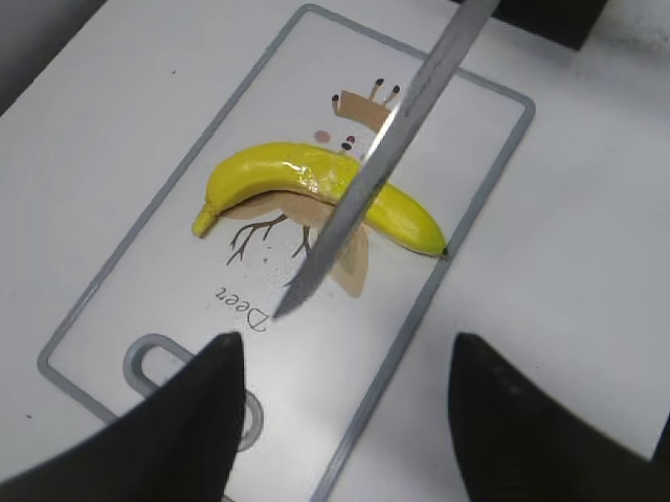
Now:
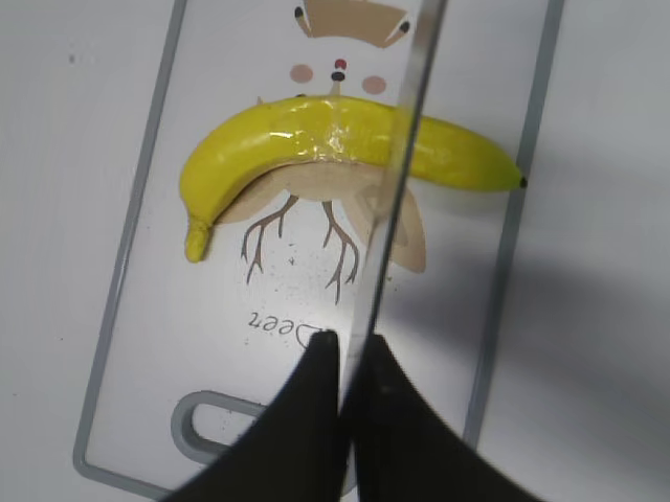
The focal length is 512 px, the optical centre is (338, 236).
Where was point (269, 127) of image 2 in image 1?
[286, 157]
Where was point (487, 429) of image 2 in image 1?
[365, 436]
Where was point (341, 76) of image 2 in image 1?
[349, 147]
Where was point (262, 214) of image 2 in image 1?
[257, 220]
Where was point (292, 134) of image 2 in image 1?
[300, 168]
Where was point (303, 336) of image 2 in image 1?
[252, 317]
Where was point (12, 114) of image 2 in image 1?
[110, 96]
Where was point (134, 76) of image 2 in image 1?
[207, 101]
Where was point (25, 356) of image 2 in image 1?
[37, 267]
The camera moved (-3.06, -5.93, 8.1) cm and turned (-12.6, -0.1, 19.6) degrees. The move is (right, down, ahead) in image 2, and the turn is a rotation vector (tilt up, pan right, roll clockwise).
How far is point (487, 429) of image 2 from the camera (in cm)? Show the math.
Match in image 1: (365, 436)
Lens distortion: small
With the camera's turn undone = (365, 436) rotated by (12.6, 0.1, -19.6) degrees = (408, 298)
Disparity in y = 298 - 429 = -131 px
Pixels from centre = 298 - 236 = 62 px
Depth = (focal length * move down - pixels from centre * move ahead) / disparity = (512 * (-5.93) - 62 * 8.1) / (-131) = (-3036.16 - 502.2) / (-131) = -3538.36 / (-131) = 27.0 cm
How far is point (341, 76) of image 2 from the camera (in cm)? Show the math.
Match in image 1: (349, 147)
Lens distortion: small
With the camera's turn undone = (349, 147) rotated by (12.6, 0.1, -19.6) degrees = (298, 28)
Disparity in y = 28 - 76 = -48 px
Pixels from centre = 28 - 236 = -208 px
Depth = (focal length * move down - pixels from centre * move ahead) / disparity = (512 * (-5.93) - (-208) * 8.1) / (-48) = (-3036.16 - (-1684.8)) / (-48) = -1351.36 / (-48) = 28.2 cm
